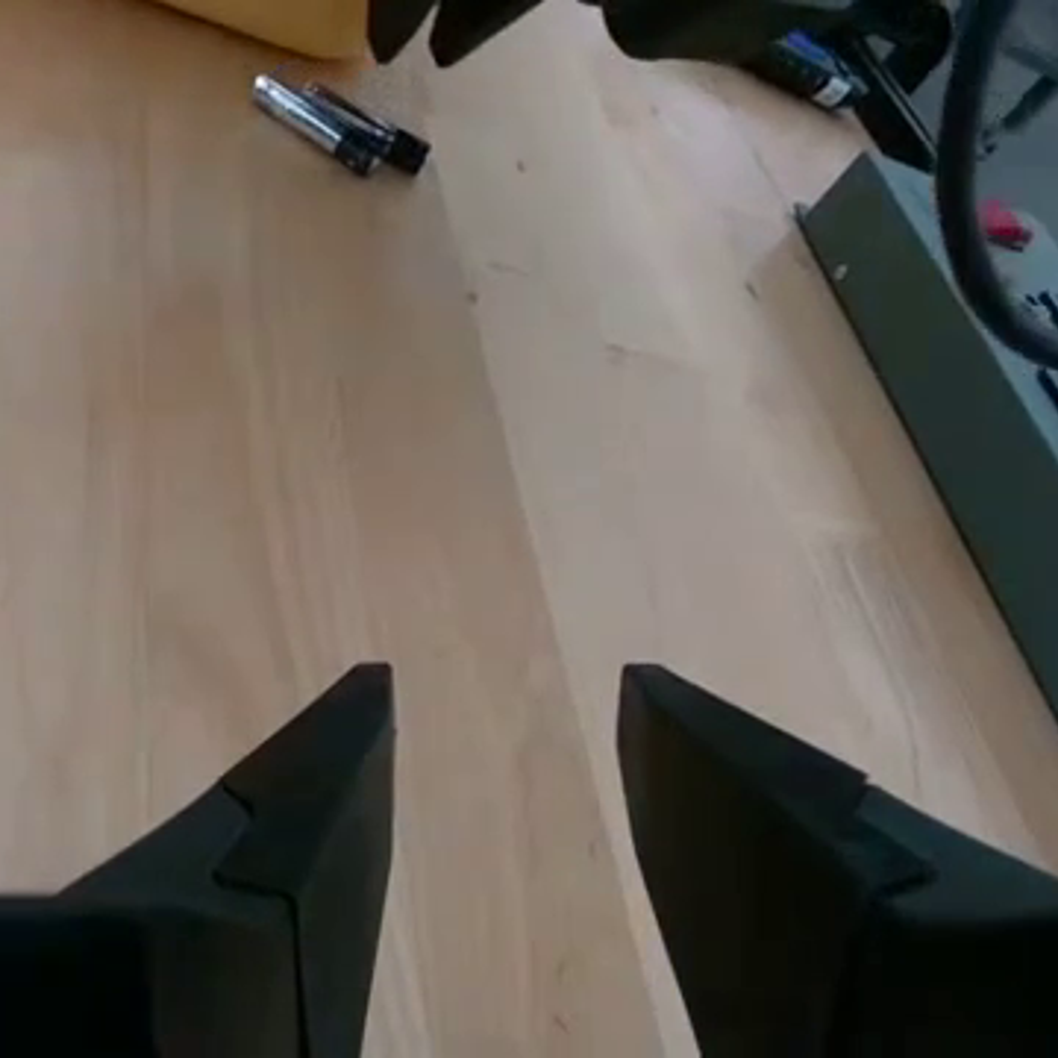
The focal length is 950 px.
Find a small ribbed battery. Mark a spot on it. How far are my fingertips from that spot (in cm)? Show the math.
Where the fingertips would meet: pixel (508, 695), depth ≈ 10.9 cm
Small ribbed battery: pixel (283, 104), depth ≈ 29.0 cm
Forward = object depth - fingertip depth = 29.0 - 10.9 = 18.1 cm
Right of the fingertips ≈ -5.1 cm
Down from the fingertips ≈ -15.0 cm
Total distance = √(forward² + right² + down²) = √(18.1² + (-5.1)² + (-15.0)²) = 24.1 cm
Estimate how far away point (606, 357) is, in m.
0.295
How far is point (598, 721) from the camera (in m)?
0.214
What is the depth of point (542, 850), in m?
0.190
